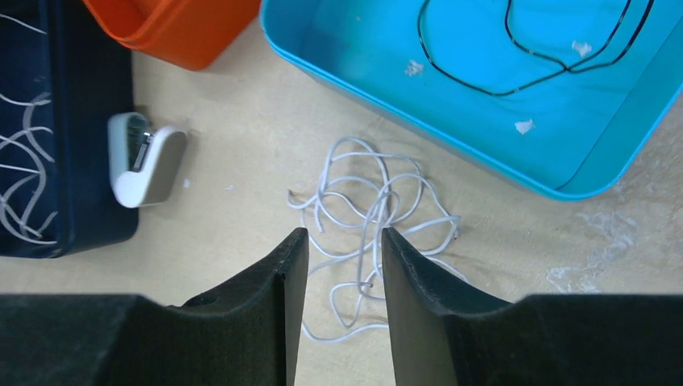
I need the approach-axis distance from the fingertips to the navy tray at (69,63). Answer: about 12.4cm
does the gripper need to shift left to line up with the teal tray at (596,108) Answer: no
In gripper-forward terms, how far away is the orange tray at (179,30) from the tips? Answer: about 12.6cm
